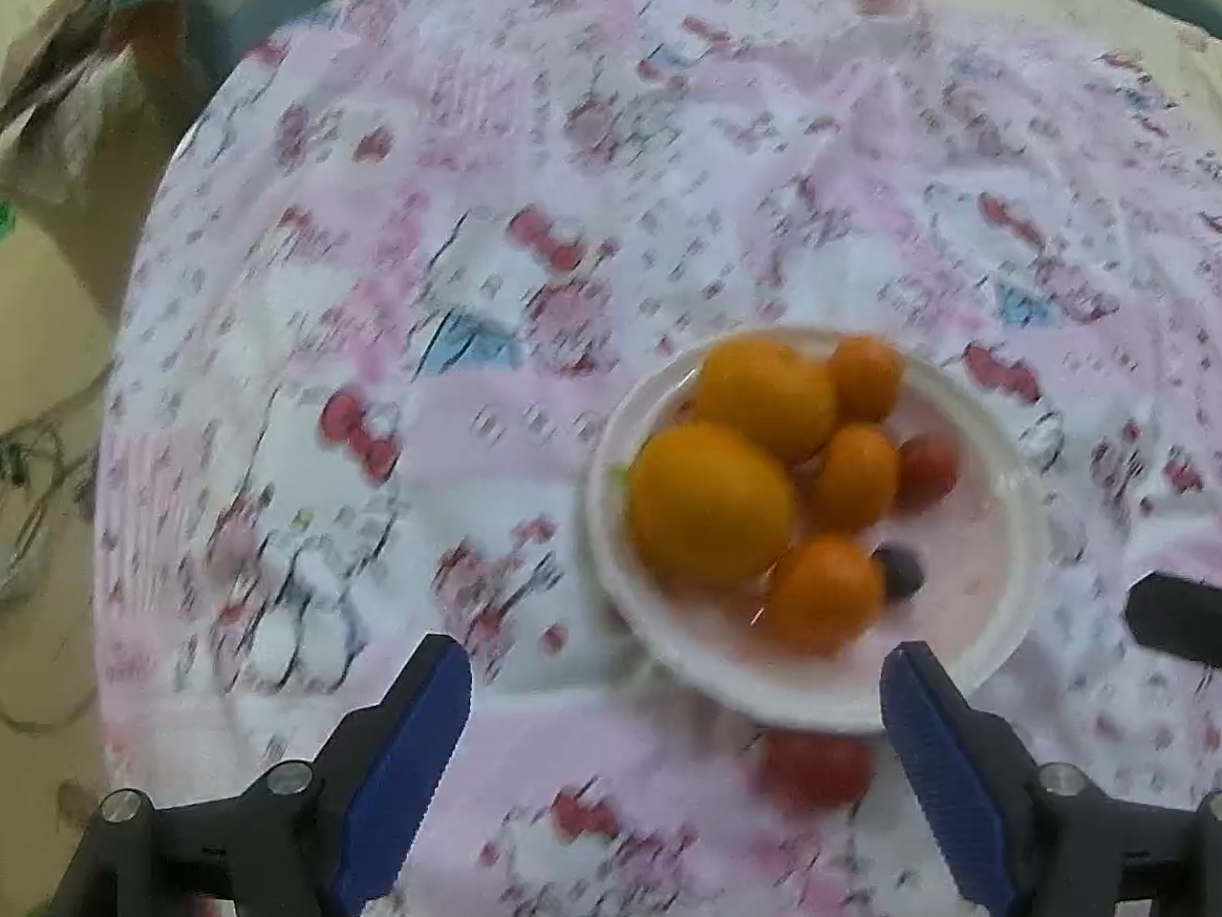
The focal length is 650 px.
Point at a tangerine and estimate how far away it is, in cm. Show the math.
Position in the image: (765, 389)
Edges: (705, 361), (833, 428)
Span in pixels = √((833 − 705)² + (428 − 361)²) = 144 px
True span ≈ 6.1 cm
Distance = focal length × true span / span in pixels = 650 × 6.1 / 144 = 27.5 cm
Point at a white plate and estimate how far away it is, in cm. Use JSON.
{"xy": [981, 546], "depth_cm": 26.7}
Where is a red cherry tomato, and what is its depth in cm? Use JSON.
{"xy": [812, 773], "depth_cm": 20.5}
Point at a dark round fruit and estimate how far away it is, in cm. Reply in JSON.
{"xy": [905, 574], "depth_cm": 25.2}
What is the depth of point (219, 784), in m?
0.180
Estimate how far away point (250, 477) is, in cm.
23.6
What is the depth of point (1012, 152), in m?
0.420
